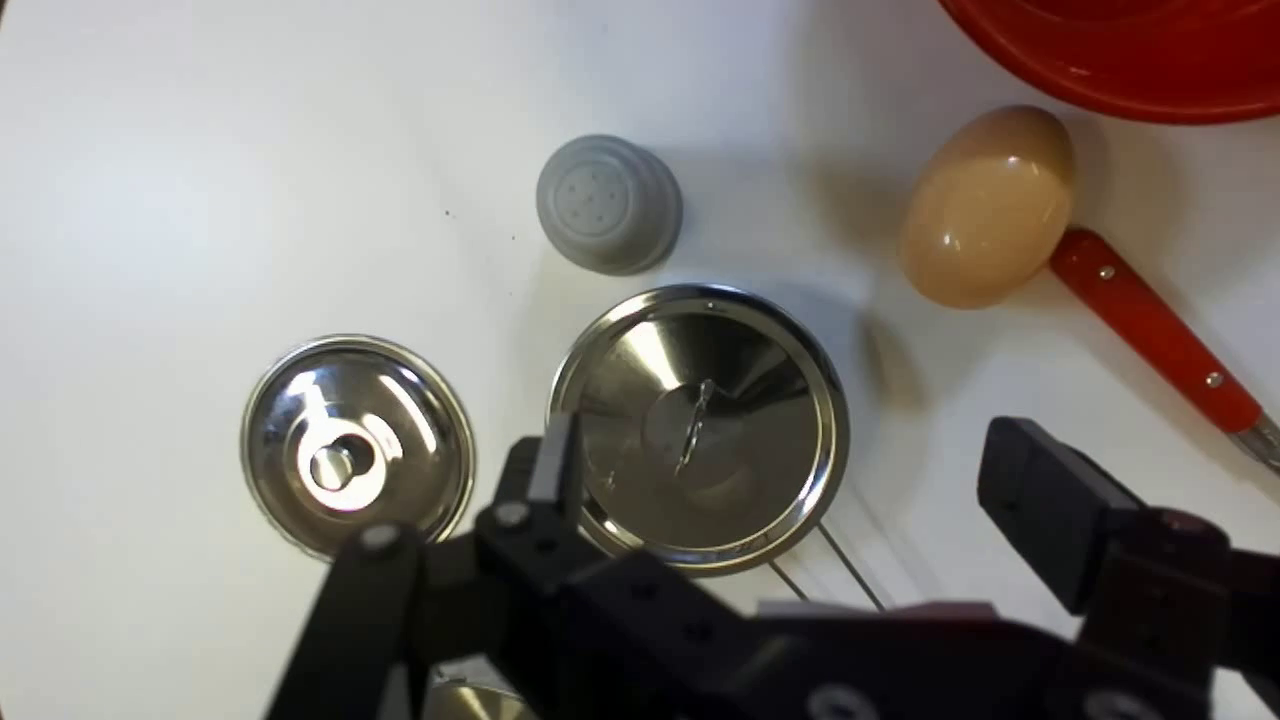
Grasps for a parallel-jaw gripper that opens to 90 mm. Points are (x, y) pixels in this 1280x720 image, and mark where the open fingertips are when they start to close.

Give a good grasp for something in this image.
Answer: [[601, 298], [618, 108]]

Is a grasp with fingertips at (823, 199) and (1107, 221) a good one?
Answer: Yes

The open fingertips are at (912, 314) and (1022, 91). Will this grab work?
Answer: No

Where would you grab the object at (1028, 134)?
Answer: [[860, 172], [1070, 255]]

